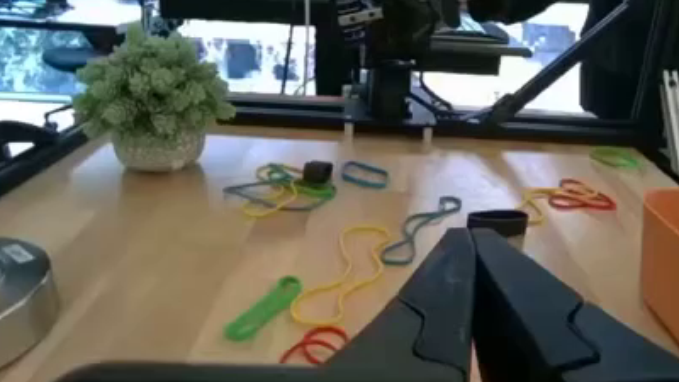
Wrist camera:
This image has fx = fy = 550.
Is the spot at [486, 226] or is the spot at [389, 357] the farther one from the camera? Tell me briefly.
The spot at [486, 226] is deeper.
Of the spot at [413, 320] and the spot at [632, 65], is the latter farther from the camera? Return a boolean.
True
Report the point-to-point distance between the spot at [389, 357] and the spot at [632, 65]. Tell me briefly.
I get 80.4 centimetres.
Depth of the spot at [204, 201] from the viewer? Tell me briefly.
Somewhere near 54.5 centimetres.
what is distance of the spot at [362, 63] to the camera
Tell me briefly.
The camera is 71.2 centimetres from the spot at [362, 63].
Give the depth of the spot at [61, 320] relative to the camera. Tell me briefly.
38.1 centimetres from the camera.
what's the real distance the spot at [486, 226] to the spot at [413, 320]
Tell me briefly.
43.3 centimetres or so.
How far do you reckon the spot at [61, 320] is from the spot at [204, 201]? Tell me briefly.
18.7 centimetres or so.
